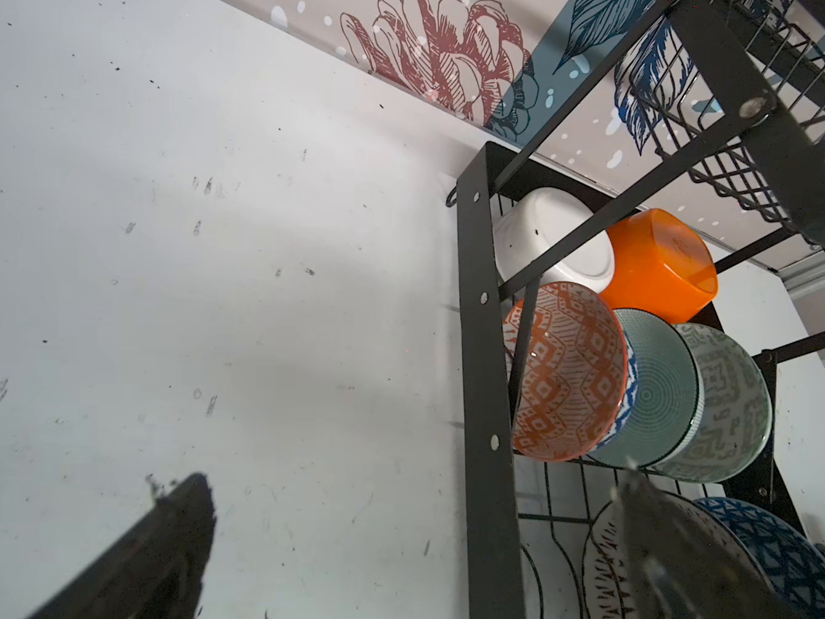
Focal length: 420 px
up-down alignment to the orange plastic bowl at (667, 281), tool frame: Down by 10 cm.
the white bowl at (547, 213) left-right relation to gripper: Right.
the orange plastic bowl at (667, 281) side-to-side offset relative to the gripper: Right by 23 cm.
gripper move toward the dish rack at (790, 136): Right by 15 cm; up by 5 cm; forward by 10 cm.
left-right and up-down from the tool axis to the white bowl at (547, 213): Right by 12 cm; down by 5 cm.
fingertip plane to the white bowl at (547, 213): 28 cm.
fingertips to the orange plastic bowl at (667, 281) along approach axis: 25 cm.
